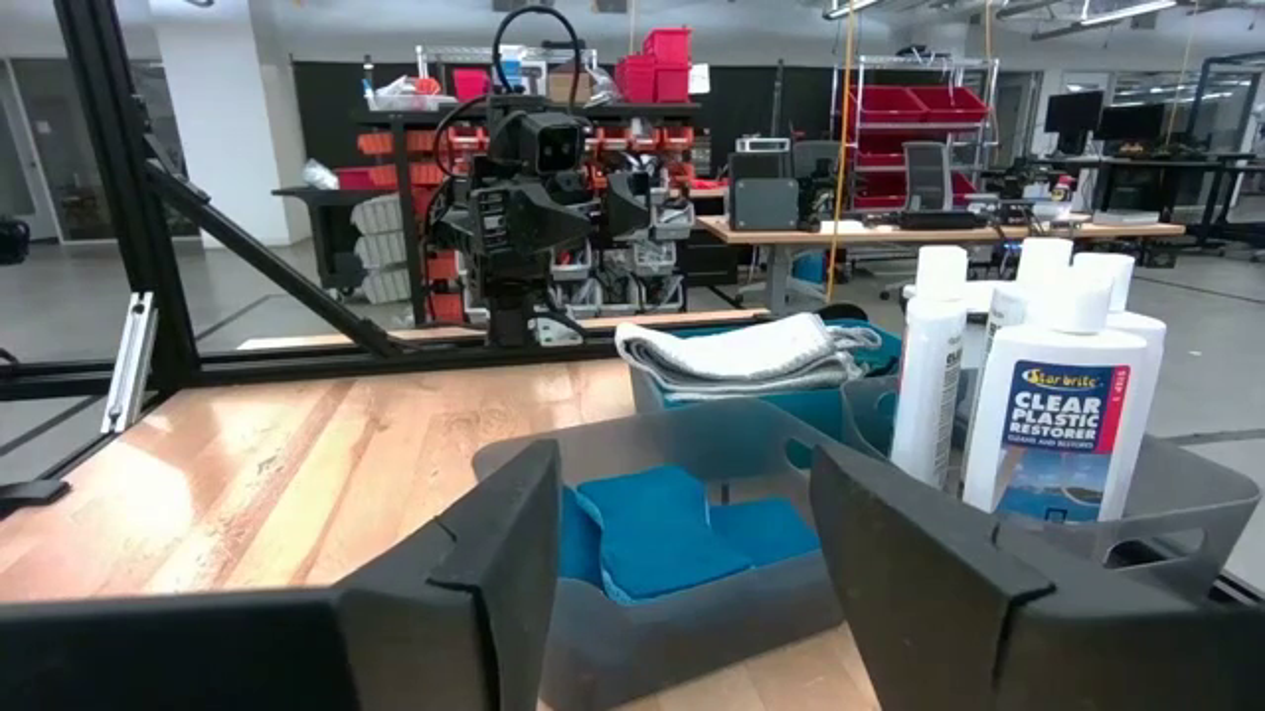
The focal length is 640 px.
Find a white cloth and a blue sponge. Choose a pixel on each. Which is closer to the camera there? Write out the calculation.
White cloth: at (779, 356), depth ≈ 52.3 cm
Blue sponge: at (761, 526), depth ≈ 35.8 cm
Compare the depths: 35.8 < 52.3
Closer to the camera: blue sponge
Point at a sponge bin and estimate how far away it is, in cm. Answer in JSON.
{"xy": [625, 650], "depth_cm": 27.5}
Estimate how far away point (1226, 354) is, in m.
3.323
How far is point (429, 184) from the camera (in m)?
2.560
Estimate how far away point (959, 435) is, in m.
0.396
